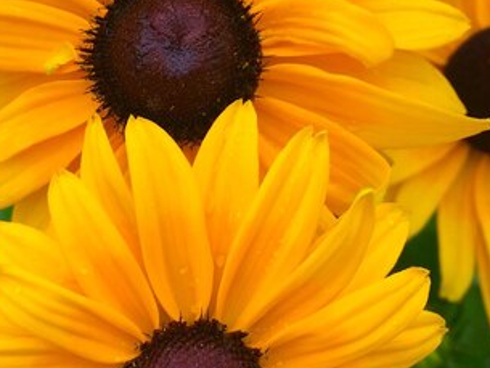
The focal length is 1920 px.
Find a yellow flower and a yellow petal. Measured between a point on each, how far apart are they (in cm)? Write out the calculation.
Yellow flower: at (175, 7), depth ≈ 28.3 cm
Yellow petal: at (169, 220), depth ≈ 26.3 cm
Offset in the image plane ≈ 3.0 cm
Depth offset = 28.3 - 26.3 = 2.0 cm
Distance = sqrt(offset in the image plane^2 + depth offset^2) = sqrt(3.0^2 + 2.0^2) = 3.6 cm
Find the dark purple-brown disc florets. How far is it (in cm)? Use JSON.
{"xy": [174, 52], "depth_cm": 28.0}
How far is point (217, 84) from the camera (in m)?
0.281
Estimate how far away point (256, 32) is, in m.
0.286
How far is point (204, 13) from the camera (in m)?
0.283
